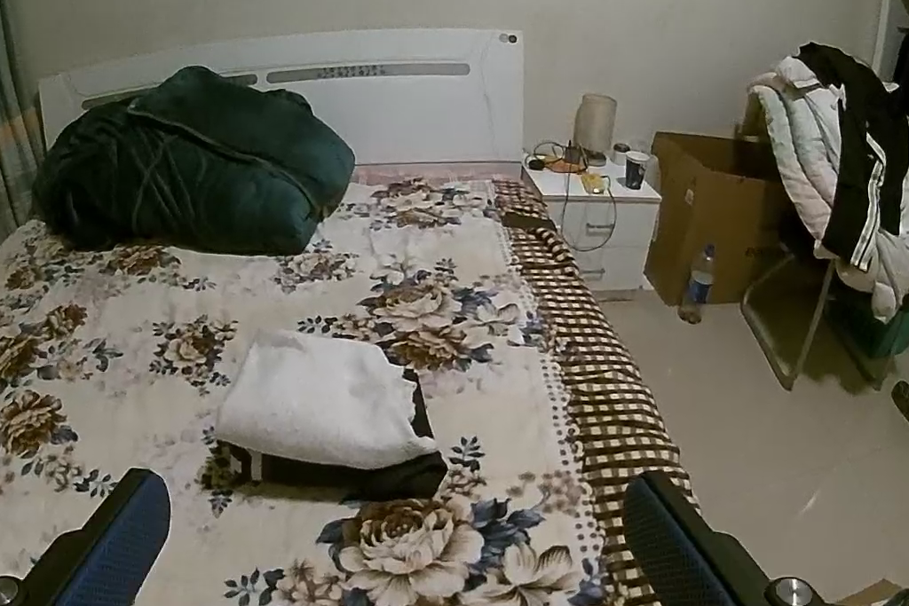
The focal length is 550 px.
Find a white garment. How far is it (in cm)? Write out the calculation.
Position in the image: (306, 397)
Edge pixels: (232, 387), (413, 414)
Span in the image = √((413 − 232)² + (414 − 387)²) = 183 px
Physical span ≈ 26.2 cm
Distance = focal length × physical span / span in the image = 550 × 26.2 / 183 = 78.7 cm
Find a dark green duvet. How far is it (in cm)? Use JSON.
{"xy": [202, 161], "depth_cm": 135.9}
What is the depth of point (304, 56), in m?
1.646
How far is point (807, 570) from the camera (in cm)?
105.1
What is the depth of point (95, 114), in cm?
148.7
